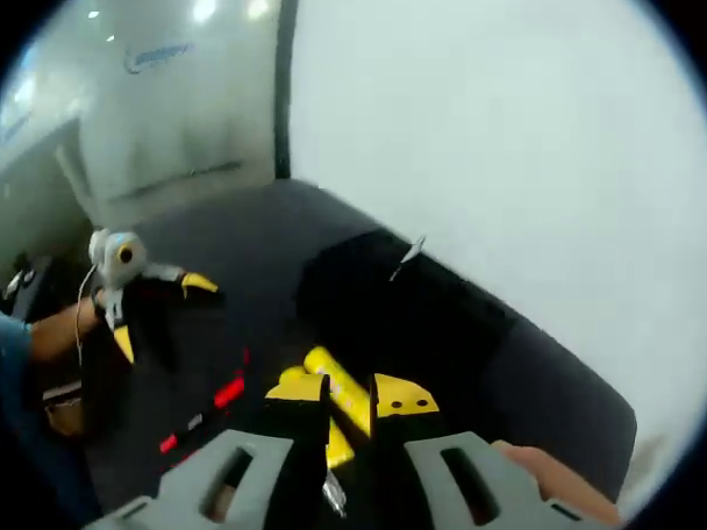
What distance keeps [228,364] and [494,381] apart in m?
0.33

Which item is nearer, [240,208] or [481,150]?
[481,150]

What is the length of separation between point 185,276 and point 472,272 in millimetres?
484

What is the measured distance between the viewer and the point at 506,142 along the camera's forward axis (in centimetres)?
28.9

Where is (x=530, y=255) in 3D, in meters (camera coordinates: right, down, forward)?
(0.285, -0.015, 0.321)

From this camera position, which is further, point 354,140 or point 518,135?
point 354,140

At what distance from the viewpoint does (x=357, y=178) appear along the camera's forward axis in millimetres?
602

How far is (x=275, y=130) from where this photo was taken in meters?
0.78

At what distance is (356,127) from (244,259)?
400 millimetres

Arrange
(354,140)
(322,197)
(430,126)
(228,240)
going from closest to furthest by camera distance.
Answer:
(430,126) < (228,240) < (354,140) < (322,197)

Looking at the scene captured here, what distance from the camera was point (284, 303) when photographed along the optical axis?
0.34m

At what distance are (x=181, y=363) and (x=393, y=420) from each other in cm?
29.0

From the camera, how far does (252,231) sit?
504mm

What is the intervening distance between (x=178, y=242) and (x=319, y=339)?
0.41m

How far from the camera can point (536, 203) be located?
0.29m

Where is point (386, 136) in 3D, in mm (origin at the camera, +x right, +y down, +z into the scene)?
(71, -276, 475)

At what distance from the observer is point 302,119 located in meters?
0.69

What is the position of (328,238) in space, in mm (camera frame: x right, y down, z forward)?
(-52, -54, 505)

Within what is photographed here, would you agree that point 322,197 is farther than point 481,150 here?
Yes

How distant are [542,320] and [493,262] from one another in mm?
142

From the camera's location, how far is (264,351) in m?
0.27

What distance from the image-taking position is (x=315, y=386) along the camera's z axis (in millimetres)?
94

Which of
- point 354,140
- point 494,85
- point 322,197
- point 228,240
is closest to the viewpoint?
point 494,85
